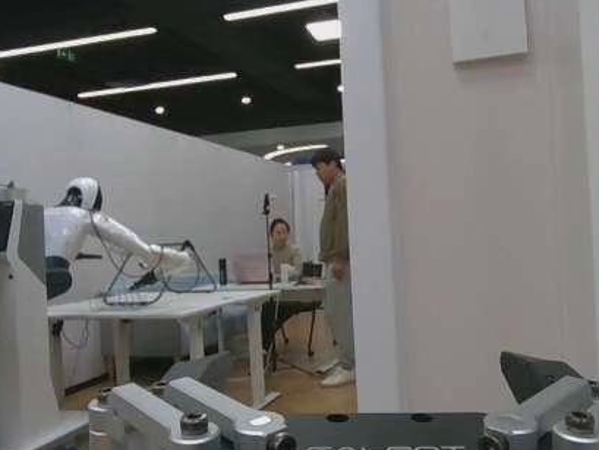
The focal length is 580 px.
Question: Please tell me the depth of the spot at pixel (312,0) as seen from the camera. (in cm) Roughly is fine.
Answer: Approximately 595 cm.

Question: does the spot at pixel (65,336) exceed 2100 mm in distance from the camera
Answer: Yes.

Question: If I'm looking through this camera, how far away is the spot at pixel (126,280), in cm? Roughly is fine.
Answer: Approximately 395 cm.

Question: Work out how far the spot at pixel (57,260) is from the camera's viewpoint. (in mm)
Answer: Approximately 2646 mm.

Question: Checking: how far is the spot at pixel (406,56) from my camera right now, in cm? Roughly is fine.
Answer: Approximately 70 cm.

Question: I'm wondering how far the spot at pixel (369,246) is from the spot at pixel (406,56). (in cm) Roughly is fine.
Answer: Approximately 24 cm.

